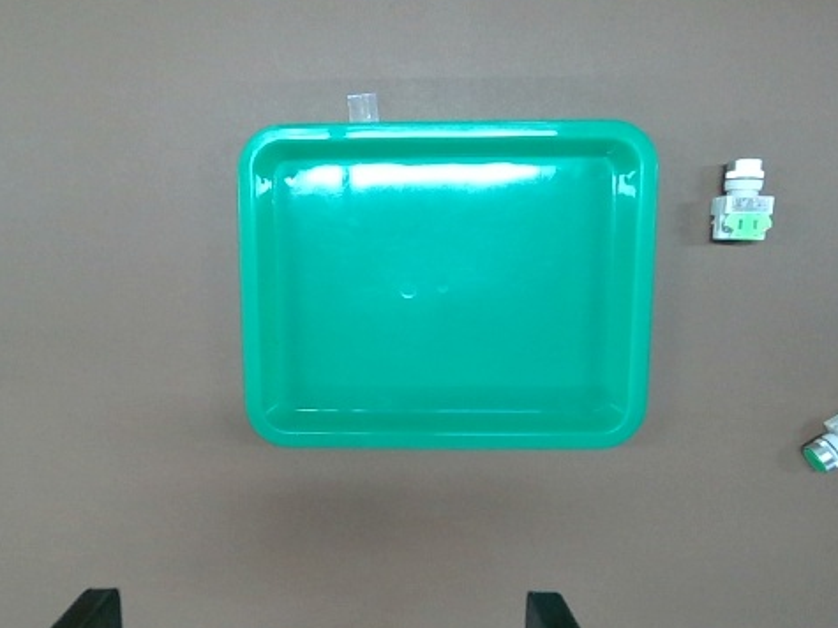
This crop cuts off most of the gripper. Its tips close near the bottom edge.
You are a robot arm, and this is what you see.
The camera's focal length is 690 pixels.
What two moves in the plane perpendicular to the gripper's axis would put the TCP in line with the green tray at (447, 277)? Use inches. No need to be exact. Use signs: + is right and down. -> +3, -3
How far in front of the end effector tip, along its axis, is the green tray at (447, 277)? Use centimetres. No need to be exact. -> 42
